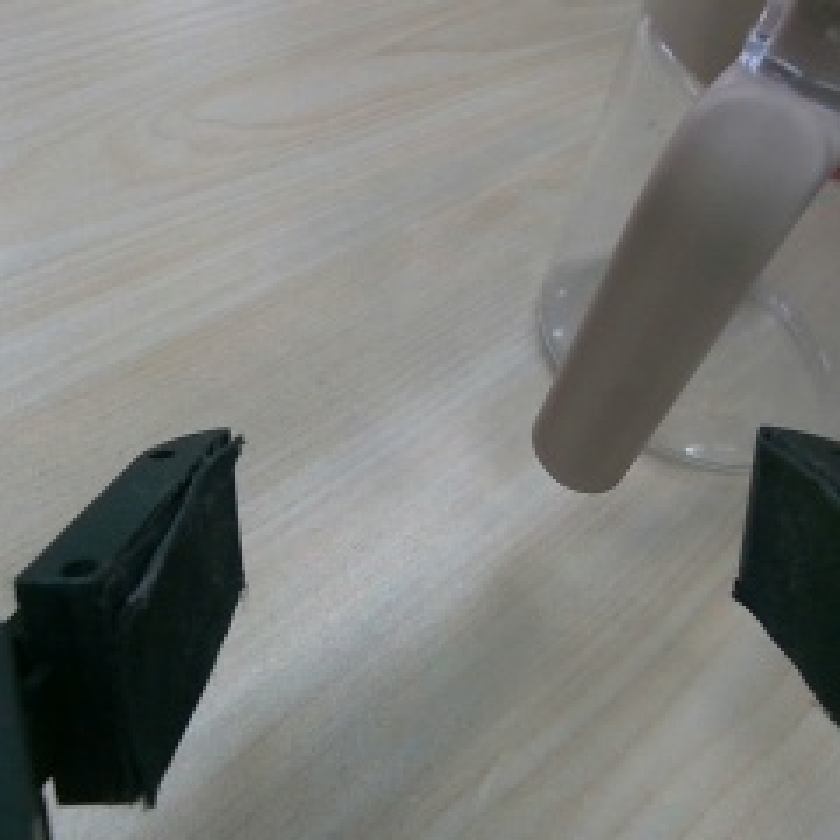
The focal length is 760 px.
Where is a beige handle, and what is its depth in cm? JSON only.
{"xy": [761, 145], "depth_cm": 8.7}
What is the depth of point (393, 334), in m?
0.18
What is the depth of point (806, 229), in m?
0.12
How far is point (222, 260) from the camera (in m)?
0.18
